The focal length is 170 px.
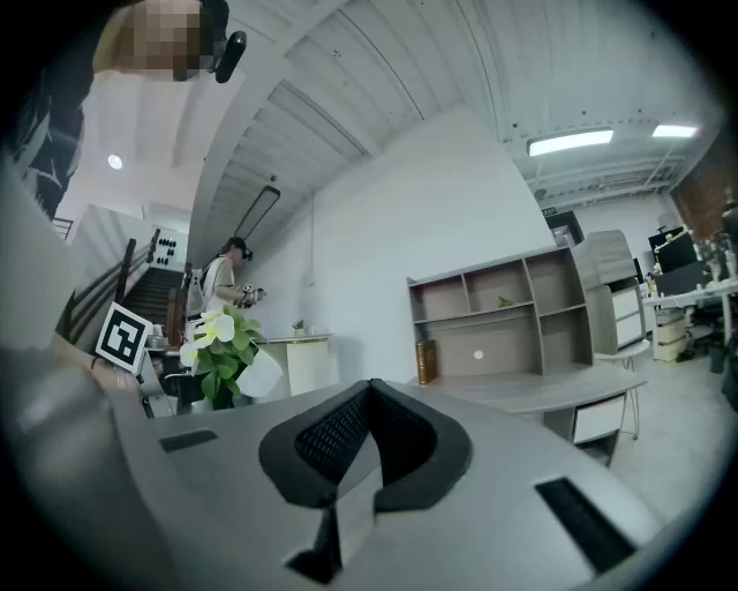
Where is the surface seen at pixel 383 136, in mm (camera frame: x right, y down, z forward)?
(131, -1565, 1379)

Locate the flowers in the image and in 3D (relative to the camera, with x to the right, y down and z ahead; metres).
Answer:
(219,343), at (-0.171, 0.056, 0.157)

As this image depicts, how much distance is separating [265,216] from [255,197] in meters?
0.35

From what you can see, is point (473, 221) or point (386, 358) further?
point (386, 358)

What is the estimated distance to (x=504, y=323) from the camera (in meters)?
0.77

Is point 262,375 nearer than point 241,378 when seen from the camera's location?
No

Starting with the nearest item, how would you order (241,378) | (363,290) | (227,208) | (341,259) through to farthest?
(241,378) < (363,290) < (341,259) < (227,208)

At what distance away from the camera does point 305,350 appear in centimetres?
108.7

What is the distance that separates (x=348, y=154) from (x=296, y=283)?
4.984 feet

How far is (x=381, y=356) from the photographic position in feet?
3.82

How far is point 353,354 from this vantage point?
130.0cm

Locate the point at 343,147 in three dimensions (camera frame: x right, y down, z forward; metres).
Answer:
(-0.279, -1.511, 1.464)

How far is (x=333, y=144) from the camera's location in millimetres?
1423

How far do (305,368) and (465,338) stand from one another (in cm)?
100.5

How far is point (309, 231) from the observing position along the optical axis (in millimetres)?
1841

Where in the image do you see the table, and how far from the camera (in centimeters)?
(520, 390), 48.6 centimeters

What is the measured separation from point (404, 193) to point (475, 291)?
35.04 inches

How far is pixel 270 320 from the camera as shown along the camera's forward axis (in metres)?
2.13

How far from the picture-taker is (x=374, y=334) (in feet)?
4.00
